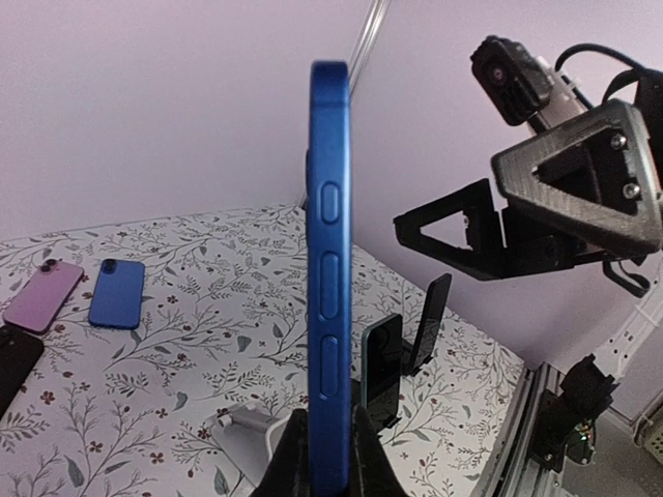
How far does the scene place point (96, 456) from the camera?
9.54 inches

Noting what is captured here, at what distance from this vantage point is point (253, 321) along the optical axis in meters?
0.502

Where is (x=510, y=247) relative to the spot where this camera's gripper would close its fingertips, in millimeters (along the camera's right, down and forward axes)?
(113, -49, 108)

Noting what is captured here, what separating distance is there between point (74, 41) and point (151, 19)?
132mm

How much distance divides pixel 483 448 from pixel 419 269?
469 mm

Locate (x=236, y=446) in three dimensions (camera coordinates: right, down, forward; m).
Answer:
(-0.095, 0.211, 0.316)

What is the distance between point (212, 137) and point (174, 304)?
35.7 centimetres

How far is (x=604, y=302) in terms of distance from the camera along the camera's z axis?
55.4cm

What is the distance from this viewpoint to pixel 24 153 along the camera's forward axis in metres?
0.388

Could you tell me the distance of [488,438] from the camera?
0.424 meters

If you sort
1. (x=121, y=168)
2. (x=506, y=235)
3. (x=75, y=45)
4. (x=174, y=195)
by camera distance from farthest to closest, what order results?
1. (x=174, y=195)
2. (x=121, y=168)
3. (x=75, y=45)
4. (x=506, y=235)

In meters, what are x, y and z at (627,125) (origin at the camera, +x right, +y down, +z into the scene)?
(0.120, -0.047, 0.102)

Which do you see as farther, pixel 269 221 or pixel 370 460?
pixel 269 221

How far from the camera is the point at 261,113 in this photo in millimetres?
721

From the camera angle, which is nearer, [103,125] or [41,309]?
[41,309]

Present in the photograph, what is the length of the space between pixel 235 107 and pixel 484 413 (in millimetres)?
715

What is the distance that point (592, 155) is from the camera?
118 millimetres

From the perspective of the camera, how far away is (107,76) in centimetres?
43.7

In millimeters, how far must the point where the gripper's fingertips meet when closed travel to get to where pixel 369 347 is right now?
261

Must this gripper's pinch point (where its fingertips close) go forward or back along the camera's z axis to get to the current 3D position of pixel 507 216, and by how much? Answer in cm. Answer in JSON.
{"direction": "forward", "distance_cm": 10.7}

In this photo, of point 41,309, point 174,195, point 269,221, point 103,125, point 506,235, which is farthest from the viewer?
point 269,221

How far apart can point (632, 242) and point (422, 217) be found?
12.1 centimetres

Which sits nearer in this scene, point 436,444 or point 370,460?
point 370,460

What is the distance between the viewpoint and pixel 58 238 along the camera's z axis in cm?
47.9

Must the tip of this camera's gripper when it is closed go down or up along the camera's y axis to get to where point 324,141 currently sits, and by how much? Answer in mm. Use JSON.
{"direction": "up", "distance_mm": 69}

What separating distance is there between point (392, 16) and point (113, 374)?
3.054ft

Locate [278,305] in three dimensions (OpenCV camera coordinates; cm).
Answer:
(-8.0, 10.0, 55.4)
